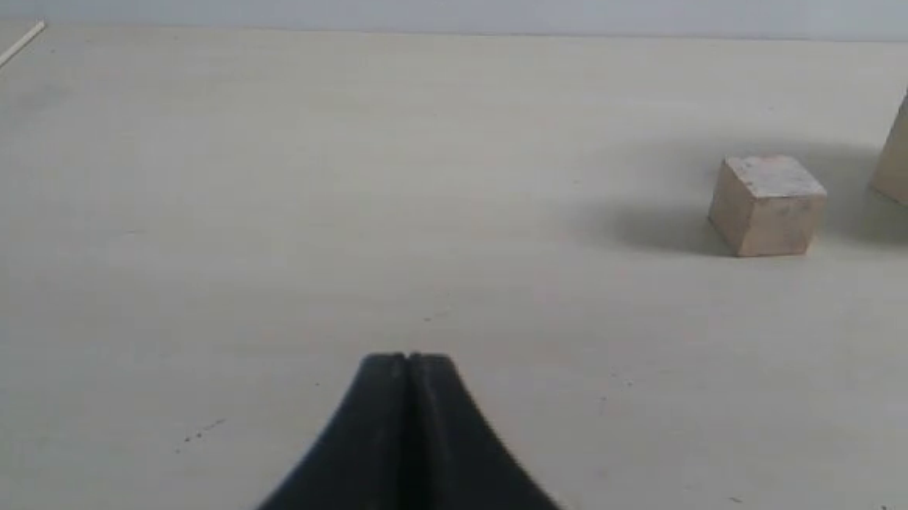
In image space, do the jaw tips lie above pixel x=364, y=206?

no

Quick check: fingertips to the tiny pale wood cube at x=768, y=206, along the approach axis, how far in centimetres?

27.4

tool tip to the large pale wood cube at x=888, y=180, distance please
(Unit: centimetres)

44.9

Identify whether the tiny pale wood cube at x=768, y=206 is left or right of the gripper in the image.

right

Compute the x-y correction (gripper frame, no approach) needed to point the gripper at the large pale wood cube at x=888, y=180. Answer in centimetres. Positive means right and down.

(28.5, 7.5)

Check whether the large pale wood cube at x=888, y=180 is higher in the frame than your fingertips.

yes

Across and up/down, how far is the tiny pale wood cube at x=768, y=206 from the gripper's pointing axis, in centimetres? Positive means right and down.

(18.6, 6.8)

